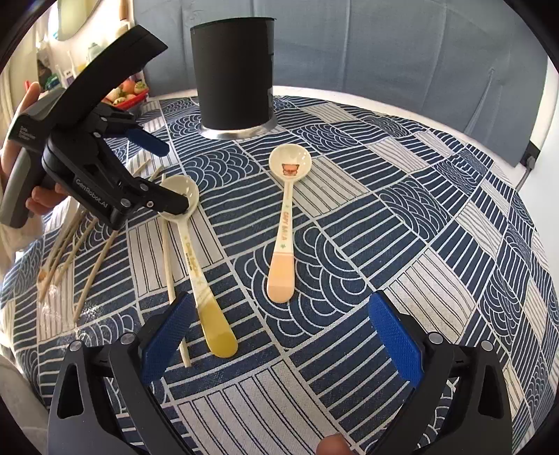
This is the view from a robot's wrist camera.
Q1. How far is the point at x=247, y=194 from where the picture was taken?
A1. 191 mm.

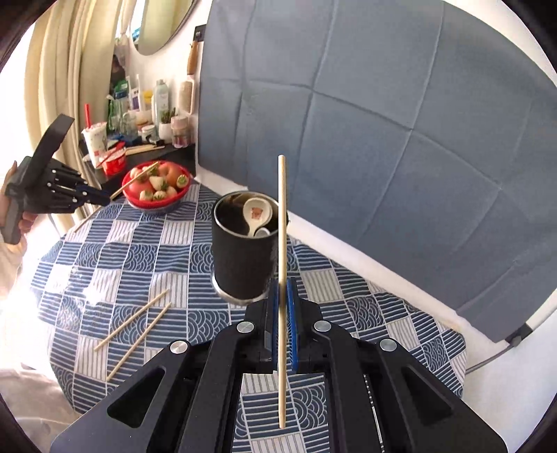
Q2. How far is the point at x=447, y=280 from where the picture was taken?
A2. 374 mm.

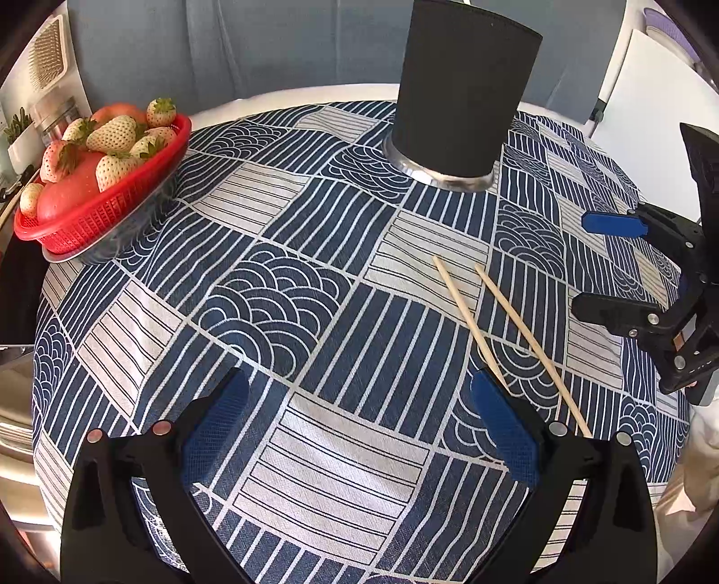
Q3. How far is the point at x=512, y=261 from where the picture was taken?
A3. 185 mm.

